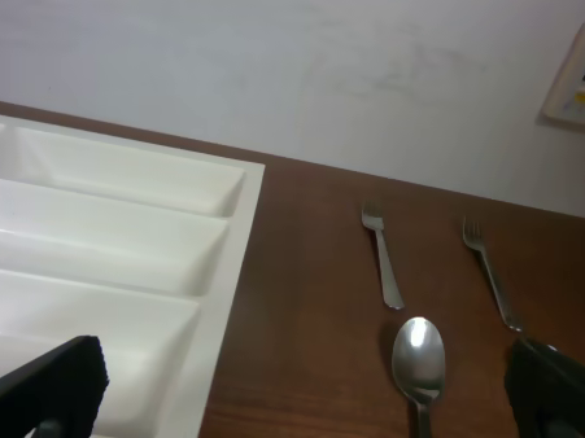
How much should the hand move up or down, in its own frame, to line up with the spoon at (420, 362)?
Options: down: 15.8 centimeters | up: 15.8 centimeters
down: 15.8 centimeters
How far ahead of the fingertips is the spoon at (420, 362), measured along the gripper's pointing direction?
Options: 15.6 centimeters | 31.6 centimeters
15.6 centimeters
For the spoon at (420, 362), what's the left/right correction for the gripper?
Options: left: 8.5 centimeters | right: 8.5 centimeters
right: 8.5 centimeters
